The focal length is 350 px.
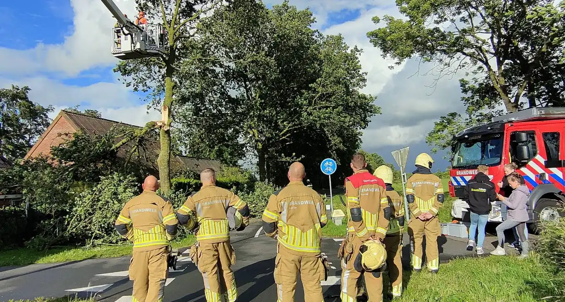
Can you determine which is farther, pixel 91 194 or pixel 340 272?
pixel 91 194

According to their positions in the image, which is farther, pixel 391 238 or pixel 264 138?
pixel 264 138

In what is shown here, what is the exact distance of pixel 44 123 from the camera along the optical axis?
36531mm

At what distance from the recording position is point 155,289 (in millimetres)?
4344

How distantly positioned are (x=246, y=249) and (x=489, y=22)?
1468 cm

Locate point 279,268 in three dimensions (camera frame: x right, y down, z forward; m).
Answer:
(-0.04, 1.35, 4.07)

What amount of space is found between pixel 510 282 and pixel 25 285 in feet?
28.2

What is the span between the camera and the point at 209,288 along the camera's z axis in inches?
177

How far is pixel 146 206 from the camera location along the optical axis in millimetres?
4555

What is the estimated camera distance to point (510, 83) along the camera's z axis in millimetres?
17734

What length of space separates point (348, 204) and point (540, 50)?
1628 cm

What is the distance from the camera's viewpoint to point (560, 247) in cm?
470

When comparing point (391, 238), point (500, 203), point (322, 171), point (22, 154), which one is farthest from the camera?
point (22, 154)

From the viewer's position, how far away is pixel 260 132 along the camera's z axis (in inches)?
901

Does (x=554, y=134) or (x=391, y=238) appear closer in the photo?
(x=391, y=238)

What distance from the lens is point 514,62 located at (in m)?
17.1

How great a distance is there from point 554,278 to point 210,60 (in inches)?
578

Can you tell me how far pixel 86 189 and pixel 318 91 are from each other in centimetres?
1535

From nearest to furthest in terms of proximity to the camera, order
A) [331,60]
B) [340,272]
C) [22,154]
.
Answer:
[340,272] → [331,60] → [22,154]

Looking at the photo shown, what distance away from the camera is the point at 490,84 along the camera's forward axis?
18.8 m

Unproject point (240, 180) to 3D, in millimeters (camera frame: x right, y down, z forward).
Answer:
(-3137, 2144, 26062)

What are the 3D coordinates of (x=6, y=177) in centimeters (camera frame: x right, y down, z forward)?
(-953, 92, 1218)

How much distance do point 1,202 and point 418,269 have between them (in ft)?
43.4
